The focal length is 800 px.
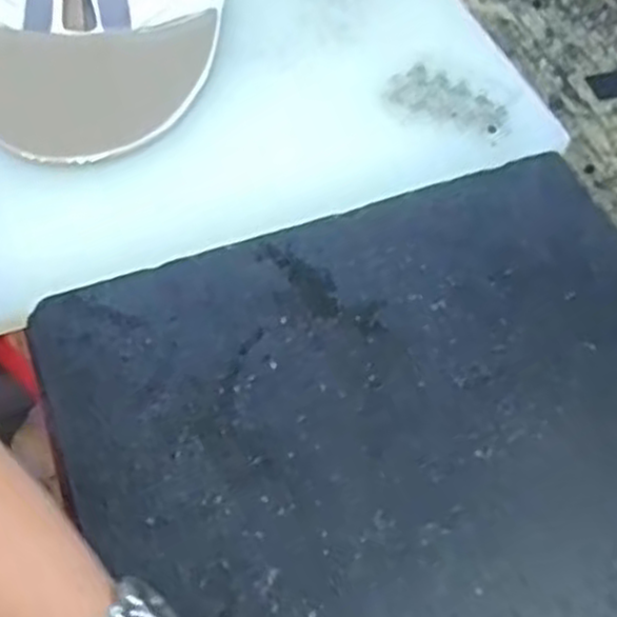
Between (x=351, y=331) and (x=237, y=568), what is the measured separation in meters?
0.123

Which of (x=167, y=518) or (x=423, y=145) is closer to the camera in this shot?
(x=167, y=518)

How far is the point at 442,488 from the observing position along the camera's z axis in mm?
360

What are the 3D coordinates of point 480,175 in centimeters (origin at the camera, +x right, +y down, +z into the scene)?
(9.8, -7.6, 45.9)

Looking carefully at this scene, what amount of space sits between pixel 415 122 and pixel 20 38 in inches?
10.19

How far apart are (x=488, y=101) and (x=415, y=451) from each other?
9.45 inches

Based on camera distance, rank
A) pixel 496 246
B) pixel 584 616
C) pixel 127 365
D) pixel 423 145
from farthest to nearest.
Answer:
pixel 423 145 > pixel 496 246 > pixel 127 365 > pixel 584 616

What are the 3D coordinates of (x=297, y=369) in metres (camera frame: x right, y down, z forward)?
(-0.006, 0.029, 0.387)

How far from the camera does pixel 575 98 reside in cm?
54.0

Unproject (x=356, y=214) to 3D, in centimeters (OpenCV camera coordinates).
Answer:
(2.6, -5.2, 43.8)

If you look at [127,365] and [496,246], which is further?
[496,246]

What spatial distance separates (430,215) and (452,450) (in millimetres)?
133

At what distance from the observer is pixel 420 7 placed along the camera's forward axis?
1.778ft

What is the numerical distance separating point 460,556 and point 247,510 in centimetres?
9.0

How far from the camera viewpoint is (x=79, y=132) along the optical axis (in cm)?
51.7

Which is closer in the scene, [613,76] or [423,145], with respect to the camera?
[423,145]

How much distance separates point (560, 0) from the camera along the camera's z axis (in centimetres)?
59.2

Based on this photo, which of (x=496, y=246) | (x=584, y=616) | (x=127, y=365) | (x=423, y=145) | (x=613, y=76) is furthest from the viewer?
(x=613, y=76)

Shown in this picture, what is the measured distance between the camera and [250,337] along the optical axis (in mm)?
392

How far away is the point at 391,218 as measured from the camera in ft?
1.430

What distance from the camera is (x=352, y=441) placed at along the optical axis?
1.211 ft

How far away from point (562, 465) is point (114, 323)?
218 millimetres

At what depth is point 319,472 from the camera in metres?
0.361
